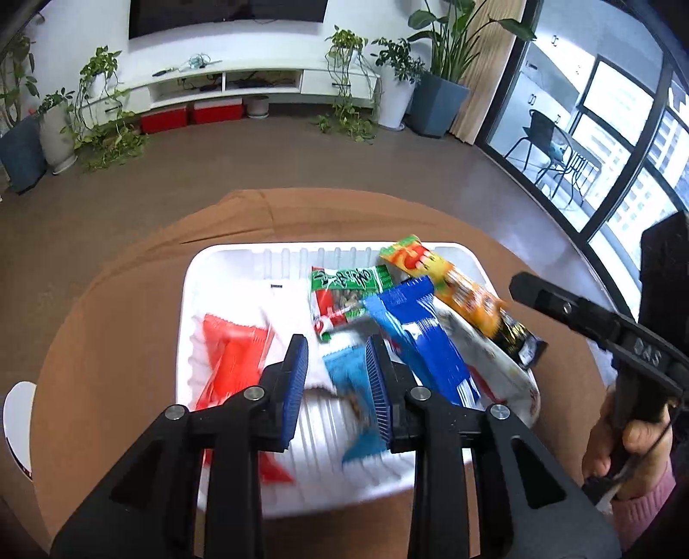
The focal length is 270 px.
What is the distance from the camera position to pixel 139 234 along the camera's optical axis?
830 millimetres

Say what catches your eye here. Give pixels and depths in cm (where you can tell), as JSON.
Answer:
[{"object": "blurred light-blue packet", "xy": [349, 387], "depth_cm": 17.4}, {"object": "dark blue packet", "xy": [422, 339], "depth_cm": 18.8}, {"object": "pink sleeve", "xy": [643, 510]}, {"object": "green nut packet", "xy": [351, 285], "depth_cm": 24.4}, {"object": "red packet", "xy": [232, 357], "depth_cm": 16.6}, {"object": "white tray", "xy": [189, 301]}]

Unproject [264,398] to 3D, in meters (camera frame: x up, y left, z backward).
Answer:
(-0.039, 0.024, -0.075)

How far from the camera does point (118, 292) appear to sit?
21.7 centimetres

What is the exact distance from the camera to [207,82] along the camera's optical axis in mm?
1272

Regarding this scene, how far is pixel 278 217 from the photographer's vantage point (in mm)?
331

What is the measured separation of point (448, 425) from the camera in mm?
61

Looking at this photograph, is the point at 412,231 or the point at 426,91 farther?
the point at 426,91

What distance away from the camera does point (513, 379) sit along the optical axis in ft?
0.559

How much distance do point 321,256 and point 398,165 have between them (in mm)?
1497

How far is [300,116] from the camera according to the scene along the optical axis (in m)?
1.705

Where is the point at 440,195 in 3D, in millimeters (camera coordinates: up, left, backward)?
(479, -603, -1447)

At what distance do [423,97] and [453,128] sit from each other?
1.948ft

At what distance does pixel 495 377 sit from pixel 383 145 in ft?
5.983

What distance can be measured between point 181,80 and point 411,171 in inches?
66.22

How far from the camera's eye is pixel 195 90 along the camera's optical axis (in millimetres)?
1253

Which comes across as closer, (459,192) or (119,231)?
(119,231)

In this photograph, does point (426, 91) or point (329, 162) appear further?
point (426, 91)
